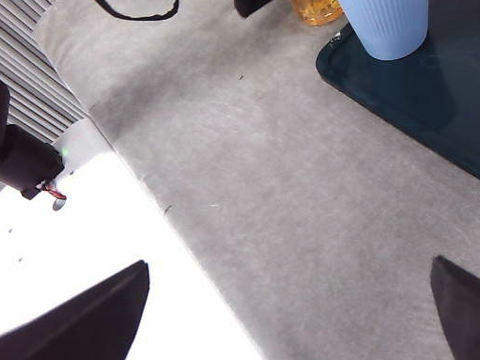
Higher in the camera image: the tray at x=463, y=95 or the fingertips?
the tray at x=463, y=95
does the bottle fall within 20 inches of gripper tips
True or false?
true
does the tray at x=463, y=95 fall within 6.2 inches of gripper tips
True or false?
false
